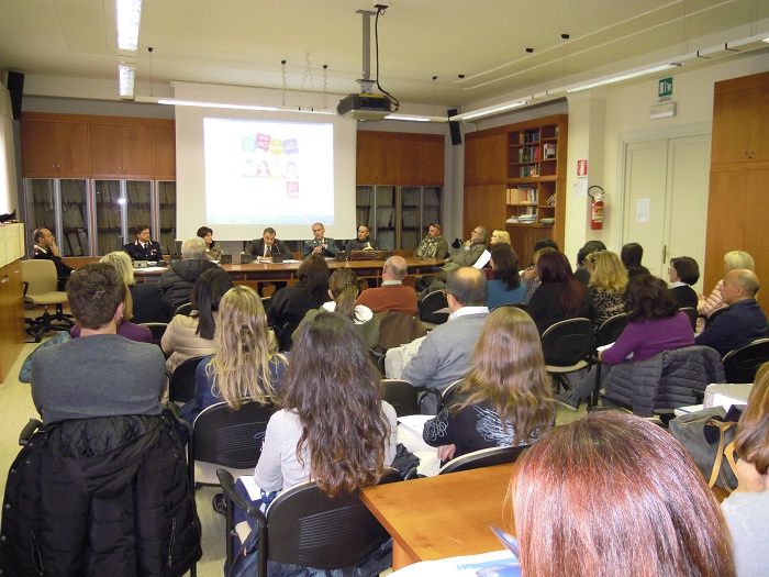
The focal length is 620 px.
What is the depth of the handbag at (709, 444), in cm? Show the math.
Edges: (709, 407), (710, 487)
Physical size: about 22.7 cm
Size in pixels = sqrt((710 - 709)^2 + (487 - 407)^2) = 80 px
Depth = focal length * physical size / size in pixels = 620 * 22.7 / 80 = 175.9 cm
